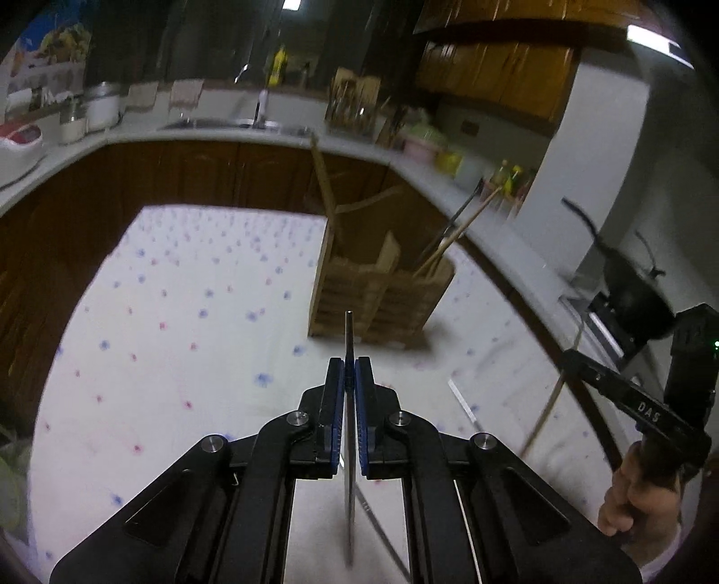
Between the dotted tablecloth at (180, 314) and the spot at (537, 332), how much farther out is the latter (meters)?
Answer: 0.193m
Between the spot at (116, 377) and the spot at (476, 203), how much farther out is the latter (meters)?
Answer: 0.803m
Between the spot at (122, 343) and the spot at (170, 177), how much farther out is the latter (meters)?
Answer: 0.768m
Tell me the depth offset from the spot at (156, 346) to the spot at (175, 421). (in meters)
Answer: -0.051m
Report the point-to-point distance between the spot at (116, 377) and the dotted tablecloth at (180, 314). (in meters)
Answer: 0.118m
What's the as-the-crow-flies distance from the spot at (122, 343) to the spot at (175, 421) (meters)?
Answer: 0.119m
